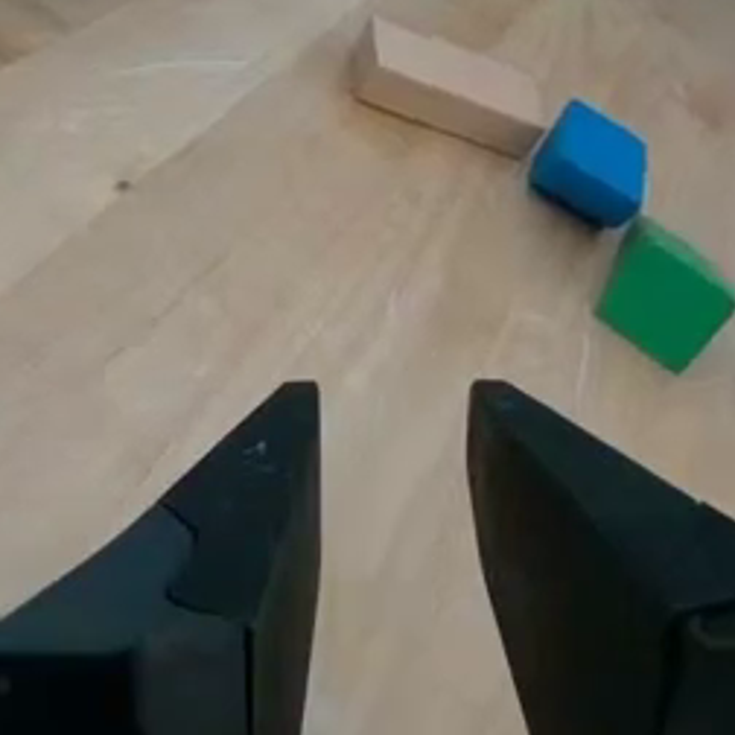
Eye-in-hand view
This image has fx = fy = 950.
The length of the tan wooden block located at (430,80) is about 6.3 cm.
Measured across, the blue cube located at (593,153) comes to 3.3 cm.
